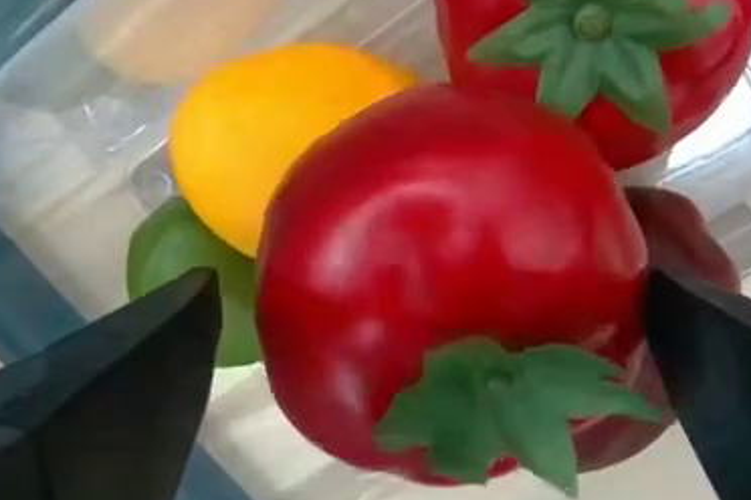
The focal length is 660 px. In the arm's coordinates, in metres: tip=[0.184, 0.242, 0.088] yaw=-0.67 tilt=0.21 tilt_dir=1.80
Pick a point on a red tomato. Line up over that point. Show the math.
Red tomato: pixel (455, 287)
Going straight down, the gripper lands at: (437, 295)
Offset right in the image ≈ 0.004 m
Offset up in the image ≈ 0.008 m
Image right, in the arm's axes = (cos(yaw), sin(yaw)) = (cos(-0.67), sin(-0.67)) = (0.784, -0.621)
Image up, in the arm's axes = (-sin(yaw), cos(yaw)) = (0.621, 0.784)
Move = offset right · image right + offset up · image up = 0.004 · (0.784, -0.621) + 0.008 · (0.621, 0.784) = (0.008, 0.004) m
New position = tip + move = (0.184, 0.242) + (0.008, 0.004) = (0.192, 0.246) m
Distance to move = √(0.008² + 0.004²) = 0.009 m
Already lined up (within 0.02 m)? 0.009 < 0.02, so yes
